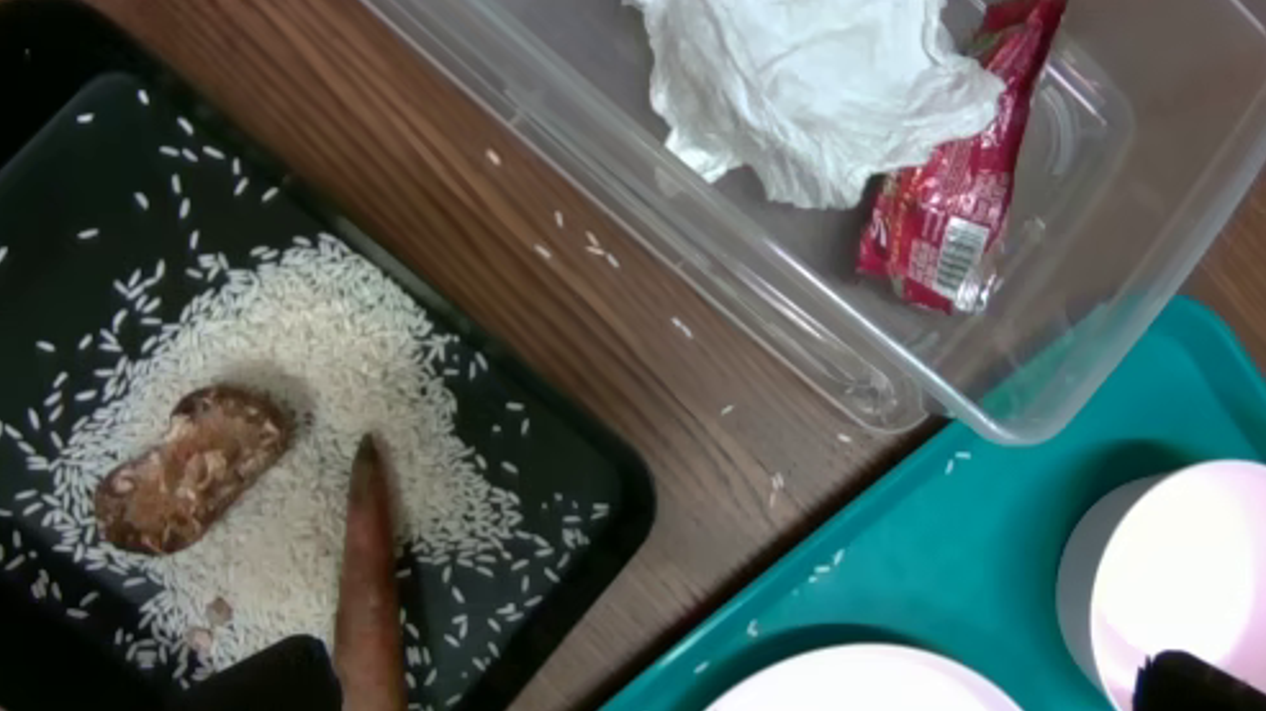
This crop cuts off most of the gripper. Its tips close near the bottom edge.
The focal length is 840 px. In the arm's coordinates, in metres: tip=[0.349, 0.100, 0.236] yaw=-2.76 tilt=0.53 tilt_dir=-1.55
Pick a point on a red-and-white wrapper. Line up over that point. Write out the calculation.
Red-and-white wrapper: pixel (933, 229)
Going straight down, the gripper lands at: (615, 496)
Error right in the image: about 0.123 m
Error up in the image: about 0.108 m
Image right, in the arm's axes = (cos(yaw), sin(yaw)) = (cos(-2.76), sin(-2.76)) = (-0.928, -0.372)
Image up, in the arm's axes = (-sin(yaw), cos(yaw)) = (0.372, -0.928)
Move = error right * image right + error up * image up = 0.123 * (-0.928, -0.372) + 0.108 * (0.372, -0.928) = (-0.074, -0.146) m
New position = tip + move = (0.349, 0.100) + (-0.074, -0.146) = (0.275, -0.046) m
Length of the move = sqrt((-0.074)^2 + (-0.146)^2) = 0.164 m
Already lined up (within 0.02 m)? 0.164 >= 0.02, so no
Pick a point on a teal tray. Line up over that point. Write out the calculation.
Teal tray: pixel (923, 571)
Going straight down, the gripper lands at: (615, 496)
Error right in the image: about 0.130 m
Error up in the image: about -0.033 m
Image right, in the arm's axes = (cos(yaw), sin(yaw)) = (cos(-2.76), sin(-2.76)) = (-0.928, -0.372)
Image up, in the arm's axes = (-sin(yaw), cos(yaw)) = (0.372, -0.928)
Move = error right * image right + error up * image up = 0.130 * (-0.928, -0.372) + (-0.033) * (0.372, -0.928) = (-0.133, -0.018) m
New position = tip + move = (0.349, 0.100) + (-0.133, -0.018) = (0.216, 0.082) m
Length of the move = sqrt((-0.133)^2 + (-0.018)^2) = 0.134 m
Already lined up (within 0.02 m)? 0.134 >= 0.02, so no
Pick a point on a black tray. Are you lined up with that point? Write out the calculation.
Black tray: pixel (21, 170)
Going straight down, the gripper lands at: (615, 496)
Error right in the image: about -0.210 m
Error up in the image: about 0.116 m
Image right, in the arm's axes = (cos(yaw), sin(yaw)) = (cos(-2.76), sin(-2.76)) = (-0.928, -0.372)
Image up, in the arm's axes = (-sin(yaw), cos(yaw)) = (0.372, -0.928)
Move = error right * image right + error up * image up = -0.210 * (-0.928, -0.372) + 0.116 * (0.372, -0.928) = (0.238, -0.030) m
New position = tip + move = (0.349, 0.100) + (0.238, -0.030) = (0.587, 0.070) m
Length of the move = sqrt(0.238^2 + (-0.030)^2) = 0.240 m
Lined up (within 0.02 m)? 0.240 >= 0.02, so no
